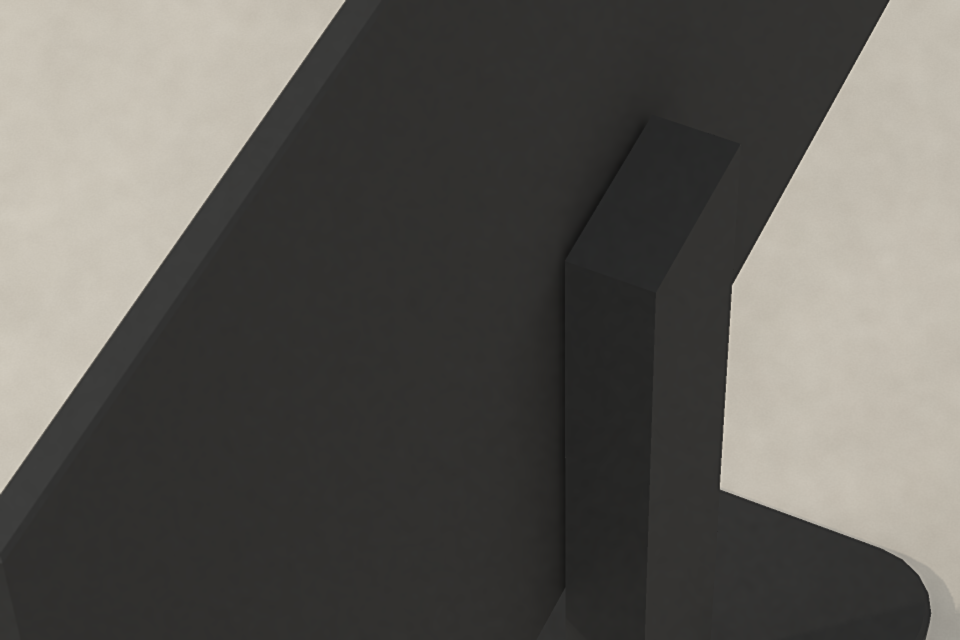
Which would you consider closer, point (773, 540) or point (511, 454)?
point (511, 454)

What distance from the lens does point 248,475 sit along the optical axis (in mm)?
651

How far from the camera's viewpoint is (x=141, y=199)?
119.8cm

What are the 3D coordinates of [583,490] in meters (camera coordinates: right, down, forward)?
(0.028, 0.047, 0.880)

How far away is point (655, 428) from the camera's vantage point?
848 millimetres

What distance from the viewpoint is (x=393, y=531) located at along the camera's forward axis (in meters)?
0.76

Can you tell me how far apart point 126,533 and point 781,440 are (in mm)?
548

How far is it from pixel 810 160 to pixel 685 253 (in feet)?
1.30

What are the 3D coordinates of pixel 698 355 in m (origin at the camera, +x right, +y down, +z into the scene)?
(0.059, 0.010, 0.867)

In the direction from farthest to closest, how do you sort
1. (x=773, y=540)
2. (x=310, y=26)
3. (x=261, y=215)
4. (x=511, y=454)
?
(x=310, y=26), (x=773, y=540), (x=511, y=454), (x=261, y=215)

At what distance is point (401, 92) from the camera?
660mm

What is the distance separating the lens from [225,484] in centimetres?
64.0

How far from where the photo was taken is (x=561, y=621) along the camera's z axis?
3.487ft

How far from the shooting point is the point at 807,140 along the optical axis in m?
1.03

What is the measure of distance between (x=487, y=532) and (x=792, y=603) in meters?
0.26

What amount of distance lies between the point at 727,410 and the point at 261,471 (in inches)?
19.29

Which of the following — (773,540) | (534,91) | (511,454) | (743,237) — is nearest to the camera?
(534,91)

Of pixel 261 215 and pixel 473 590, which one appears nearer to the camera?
pixel 261 215

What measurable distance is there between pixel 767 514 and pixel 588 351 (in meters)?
0.27

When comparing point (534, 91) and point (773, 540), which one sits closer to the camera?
point (534, 91)

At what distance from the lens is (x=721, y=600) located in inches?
41.99

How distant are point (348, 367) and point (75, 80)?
575mm

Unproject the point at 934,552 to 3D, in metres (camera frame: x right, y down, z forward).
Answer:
(0.154, 0.079, 1.089)
